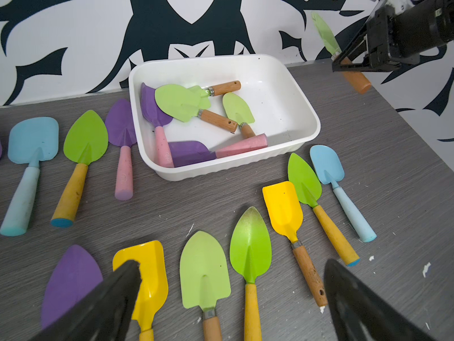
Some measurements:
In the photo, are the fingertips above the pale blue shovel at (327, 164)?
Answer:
no
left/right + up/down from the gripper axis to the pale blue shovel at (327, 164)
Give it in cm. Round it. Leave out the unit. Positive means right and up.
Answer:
23, -11
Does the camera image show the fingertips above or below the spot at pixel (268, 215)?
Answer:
below
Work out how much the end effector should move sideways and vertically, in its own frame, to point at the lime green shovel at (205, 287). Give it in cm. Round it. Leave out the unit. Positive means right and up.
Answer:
-3, -19
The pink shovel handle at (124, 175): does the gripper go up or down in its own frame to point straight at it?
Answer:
down
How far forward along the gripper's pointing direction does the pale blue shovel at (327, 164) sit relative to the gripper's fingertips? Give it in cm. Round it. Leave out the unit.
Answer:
32
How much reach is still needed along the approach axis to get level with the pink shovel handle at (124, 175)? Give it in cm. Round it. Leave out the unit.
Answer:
21
